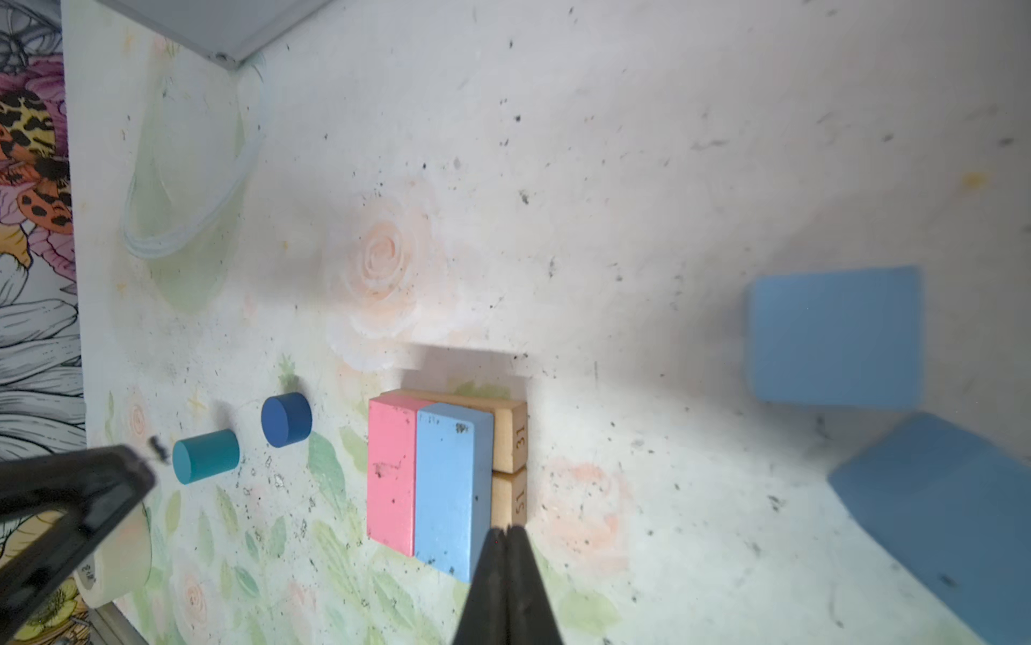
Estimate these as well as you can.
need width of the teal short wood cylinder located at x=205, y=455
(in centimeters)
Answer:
Approx. 2.8 centimeters.
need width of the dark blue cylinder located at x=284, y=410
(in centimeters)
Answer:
Approx. 3.1 centimeters.
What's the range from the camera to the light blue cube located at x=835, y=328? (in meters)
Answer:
Approx. 0.083 meters.
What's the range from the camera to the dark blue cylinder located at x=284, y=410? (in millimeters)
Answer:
Approx. 218 millimeters.
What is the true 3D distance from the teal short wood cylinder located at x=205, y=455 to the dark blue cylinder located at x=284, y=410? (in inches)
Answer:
Approx. 3.9 inches.
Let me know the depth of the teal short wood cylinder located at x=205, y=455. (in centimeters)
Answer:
Approx. 25.9 centimeters.
